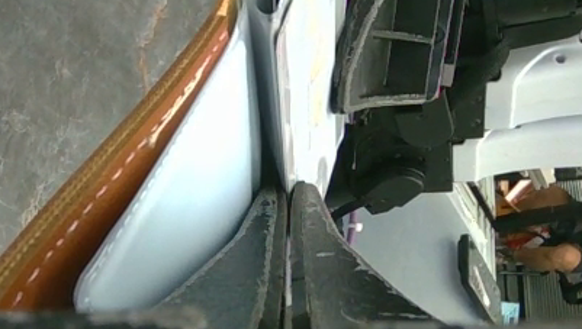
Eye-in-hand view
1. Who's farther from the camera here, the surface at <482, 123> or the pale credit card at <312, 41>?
The surface at <482, 123>.
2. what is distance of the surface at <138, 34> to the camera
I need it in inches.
16.0 in.
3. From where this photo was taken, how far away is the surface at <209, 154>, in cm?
11.2 cm.
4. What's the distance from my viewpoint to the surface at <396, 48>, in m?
0.232 m.
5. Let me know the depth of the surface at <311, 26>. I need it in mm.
153 mm.
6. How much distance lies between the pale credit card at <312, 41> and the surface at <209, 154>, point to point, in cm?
5.7 cm.
